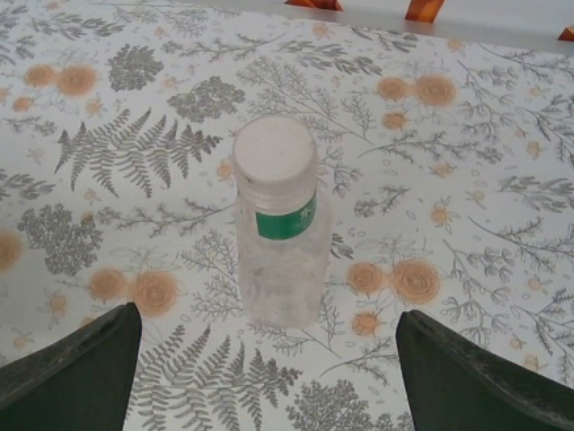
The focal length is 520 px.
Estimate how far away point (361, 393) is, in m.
0.390
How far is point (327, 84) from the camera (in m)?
0.512
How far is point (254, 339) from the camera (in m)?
0.410
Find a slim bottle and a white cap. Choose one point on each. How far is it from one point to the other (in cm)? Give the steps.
Slim bottle: at (284, 214), depth ~ 25.7 cm
White cap: at (275, 149), depth ~ 24.0 cm
Difference across the image ~ 3.0 cm
Depth difference = 25.7 - 24.0 = 1.7 cm
Distance = sqrt(difference across the image**2 + depth difference**2) = sqrt(3.0**2 + 1.7**2) = 3.4 cm
